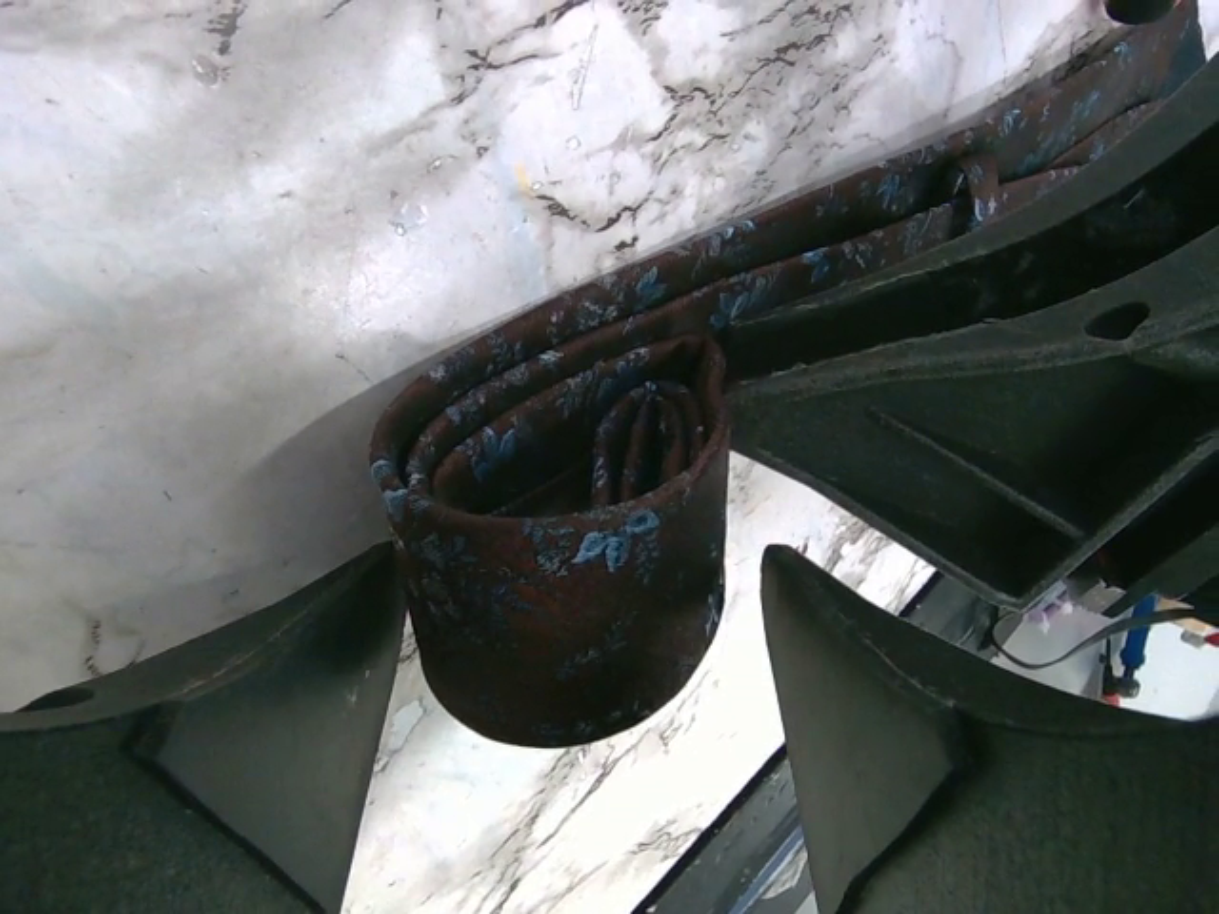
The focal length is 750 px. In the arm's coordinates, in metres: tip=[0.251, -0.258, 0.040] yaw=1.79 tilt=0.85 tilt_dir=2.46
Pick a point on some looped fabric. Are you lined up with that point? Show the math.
Looped fabric: at (553, 465)
Spot straight below the gripper: (581, 560)
Error right in the picture ≈ 0.002 m
Error up in the picture ≈ 0.016 m
Picture right, in the arm's axes = (cos(yaw), sin(yaw)) = (cos(1.79), sin(1.79)) = (-0.217, 0.976)
Picture up, in the arm's axes = (-sin(yaw), cos(yaw)) = (-0.976, -0.217)
Move = error right * picture right + error up * picture up = 0.002 * (-0.217, 0.976) + 0.016 * (-0.976, -0.217) = (-0.016, -0.002) m
Target = tip + move = (0.251, -0.258) + (-0.016, -0.002) = (0.235, -0.260) m
Distance to move = sqrt((-0.016)^2 + (-0.002)^2) = 0.016 m
Lined up (within 0.02 m)? 0.016 < 0.02, so yes
